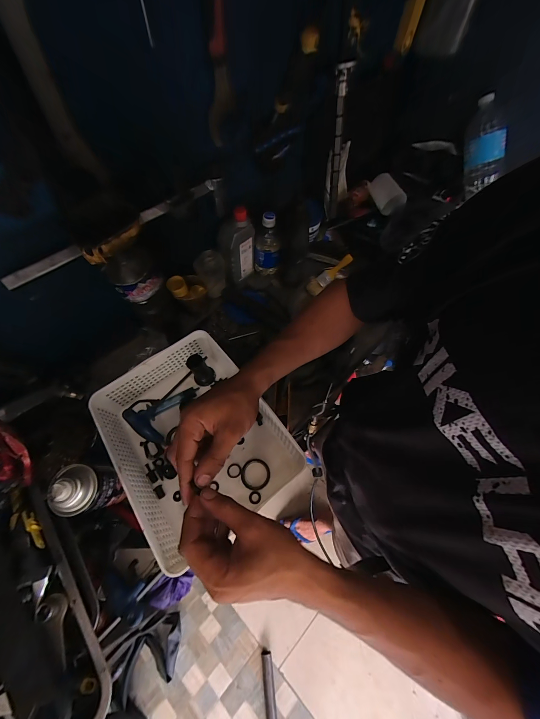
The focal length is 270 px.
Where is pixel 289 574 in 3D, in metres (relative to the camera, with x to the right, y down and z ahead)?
(0.017, 0.192, 0.244)

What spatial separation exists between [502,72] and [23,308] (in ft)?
3.662

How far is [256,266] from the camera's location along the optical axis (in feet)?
2.410

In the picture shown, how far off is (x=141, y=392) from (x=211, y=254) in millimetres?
351

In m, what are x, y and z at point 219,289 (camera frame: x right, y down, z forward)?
(-0.127, -0.176, 0.691)

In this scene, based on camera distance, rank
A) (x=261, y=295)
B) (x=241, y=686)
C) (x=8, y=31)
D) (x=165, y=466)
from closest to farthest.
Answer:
(x=8, y=31) < (x=165, y=466) < (x=261, y=295) < (x=241, y=686)

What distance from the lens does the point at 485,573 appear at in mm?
211

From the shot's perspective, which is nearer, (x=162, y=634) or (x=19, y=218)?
(x=19, y=218)

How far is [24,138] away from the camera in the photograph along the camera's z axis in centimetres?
32.1

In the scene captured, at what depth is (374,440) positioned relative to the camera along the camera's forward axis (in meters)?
0.348

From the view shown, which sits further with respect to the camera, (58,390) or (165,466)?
(58,390)

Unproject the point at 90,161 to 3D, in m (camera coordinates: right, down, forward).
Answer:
(-0.250, -0.277, 0.382)

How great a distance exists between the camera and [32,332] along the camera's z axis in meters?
0.497

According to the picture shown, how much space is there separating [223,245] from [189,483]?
1.647 feet

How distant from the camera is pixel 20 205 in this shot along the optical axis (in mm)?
339

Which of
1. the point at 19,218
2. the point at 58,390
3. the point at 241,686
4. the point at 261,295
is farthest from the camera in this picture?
the point at 241,686

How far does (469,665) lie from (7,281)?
679mm

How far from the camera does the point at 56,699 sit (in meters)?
0.293

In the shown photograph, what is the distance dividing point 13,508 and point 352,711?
1349 mm

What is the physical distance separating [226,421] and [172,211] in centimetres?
40.7

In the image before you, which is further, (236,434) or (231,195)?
(231,195)

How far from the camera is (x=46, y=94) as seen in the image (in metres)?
0.320

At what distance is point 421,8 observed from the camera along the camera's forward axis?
0.606 m
